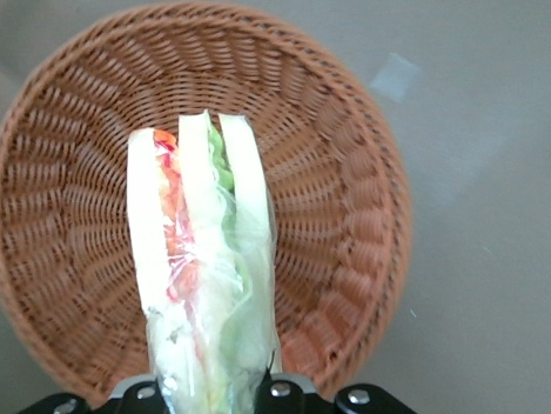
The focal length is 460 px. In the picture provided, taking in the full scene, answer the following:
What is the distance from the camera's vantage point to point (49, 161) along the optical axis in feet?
1.10

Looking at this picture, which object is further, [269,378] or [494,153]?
[494,153]

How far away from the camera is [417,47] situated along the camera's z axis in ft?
1.10

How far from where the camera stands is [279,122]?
0.33 m

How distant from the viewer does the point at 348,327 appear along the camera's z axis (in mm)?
311

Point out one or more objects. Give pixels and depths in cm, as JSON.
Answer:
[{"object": "sandwich", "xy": [202, 262], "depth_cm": 13.5}, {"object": "reddish-brown woven basket", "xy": [79, 157], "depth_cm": 34.6}]

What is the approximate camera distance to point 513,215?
34.4 centimetres

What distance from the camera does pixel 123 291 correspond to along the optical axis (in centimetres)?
35.2

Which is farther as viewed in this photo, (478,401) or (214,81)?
(478,401)

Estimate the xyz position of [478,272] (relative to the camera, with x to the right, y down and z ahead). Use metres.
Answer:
(0.150, 0.048, 0.349)

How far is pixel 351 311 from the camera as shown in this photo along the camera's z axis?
31.4 cm

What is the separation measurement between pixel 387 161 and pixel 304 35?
0.311ft

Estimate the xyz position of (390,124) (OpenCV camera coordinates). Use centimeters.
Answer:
(8.5, -6.2, 34.2)

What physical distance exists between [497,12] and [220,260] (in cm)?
30.5

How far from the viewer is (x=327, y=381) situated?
306 millimetres

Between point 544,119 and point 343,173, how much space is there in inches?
5.88

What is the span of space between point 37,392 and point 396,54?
1.308 ft

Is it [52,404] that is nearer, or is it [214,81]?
[52,404]
